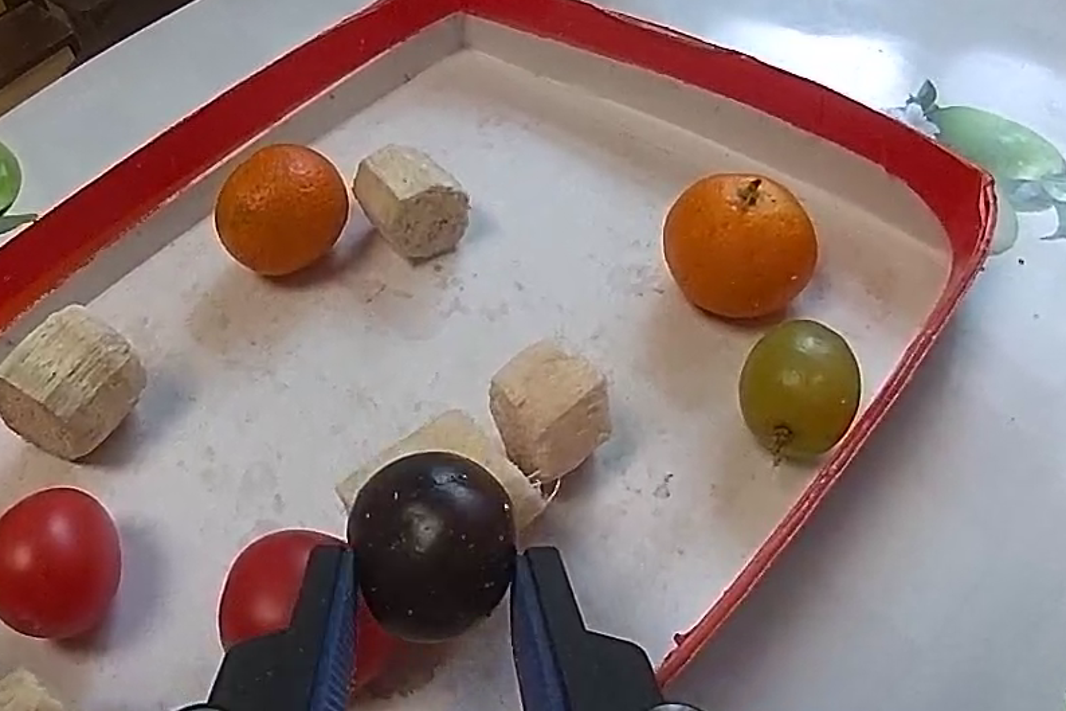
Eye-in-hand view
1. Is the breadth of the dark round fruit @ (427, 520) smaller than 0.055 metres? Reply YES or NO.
YES.
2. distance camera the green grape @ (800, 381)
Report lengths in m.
0.149 metres.
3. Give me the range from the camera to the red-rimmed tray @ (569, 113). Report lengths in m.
0.251 metres.
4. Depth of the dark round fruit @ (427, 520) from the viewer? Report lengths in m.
0.113 metres.
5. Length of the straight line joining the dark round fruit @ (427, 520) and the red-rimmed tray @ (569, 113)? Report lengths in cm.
17.6 centimetres.
